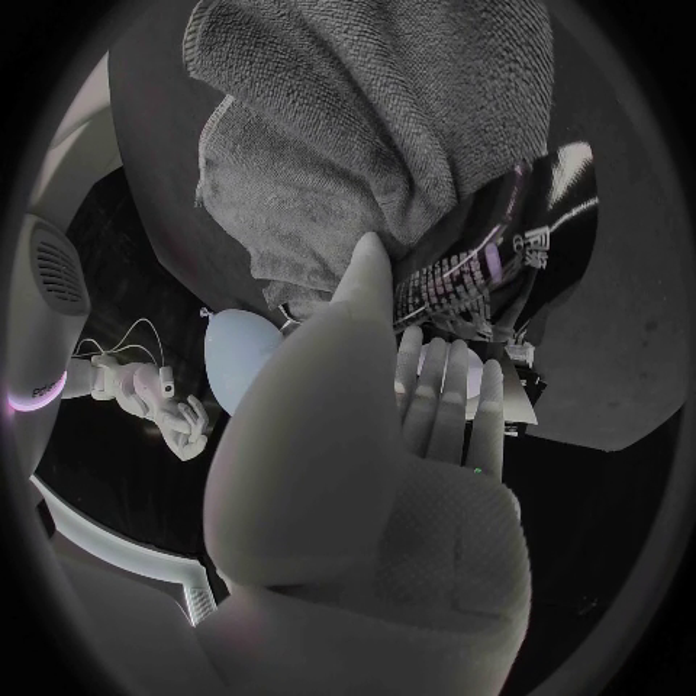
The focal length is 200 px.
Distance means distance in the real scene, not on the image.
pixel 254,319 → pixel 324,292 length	23.1 centimetres
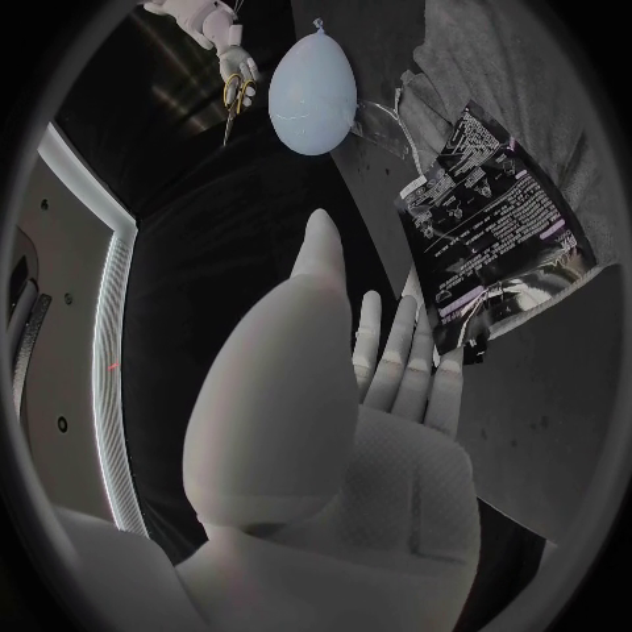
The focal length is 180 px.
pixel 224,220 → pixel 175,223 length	52.5 centimetres
